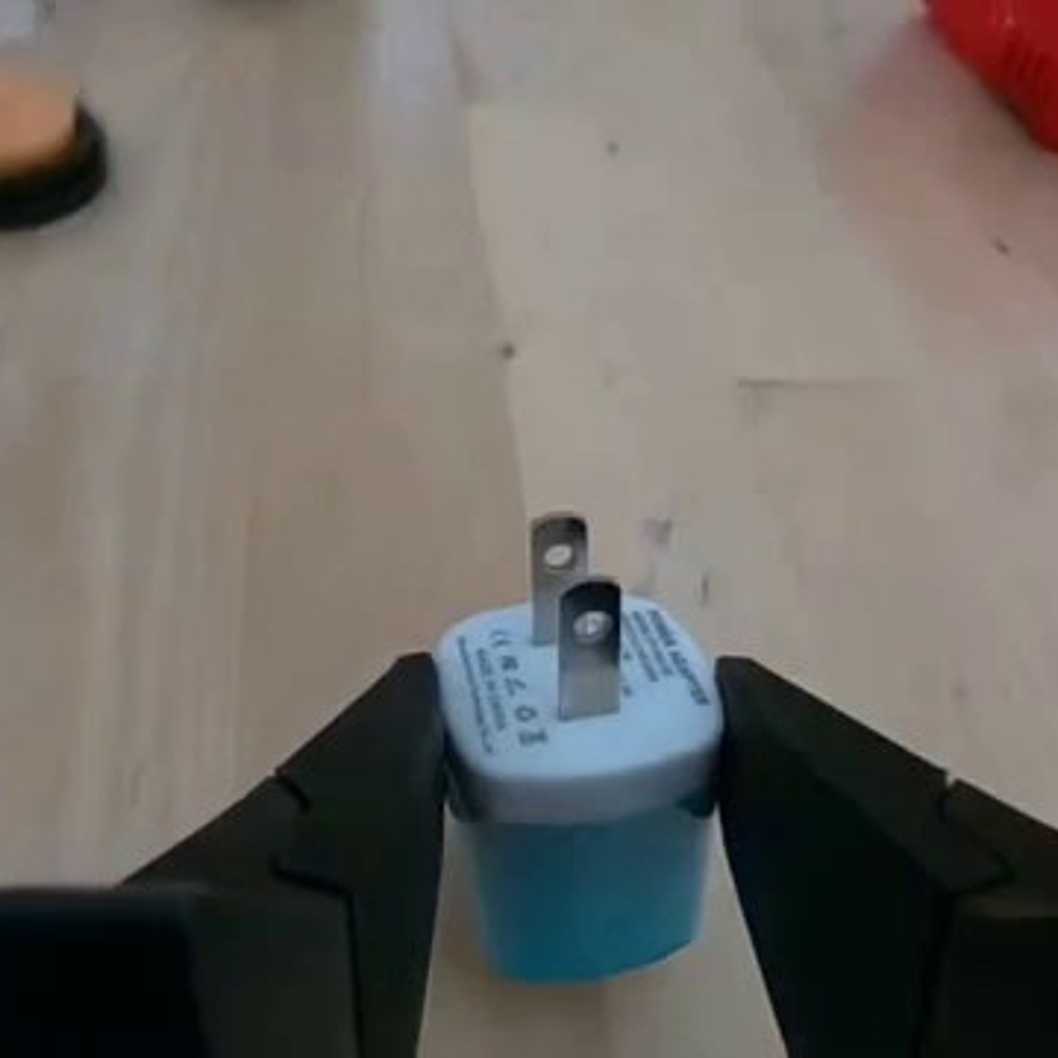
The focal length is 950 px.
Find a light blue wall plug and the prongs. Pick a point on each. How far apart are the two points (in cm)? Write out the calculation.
Light blue wall plug: at (571, 771), depth ≈ 8.8 cm
Prongs: at (568, 624), depth ≈ 9.9 cm
Difference in the image plane ≈ 1.3 cm
Depth difference = 9.9 - 8.8 = 1.1 cm
Total distance = sqrt(difference in the image plane^2 + depth difference^2) = sqrt(1.3^2 + 1.1^2) = 1.7 cm
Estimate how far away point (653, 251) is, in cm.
21.4
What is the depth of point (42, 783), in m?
0.13
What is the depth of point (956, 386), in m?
0.20
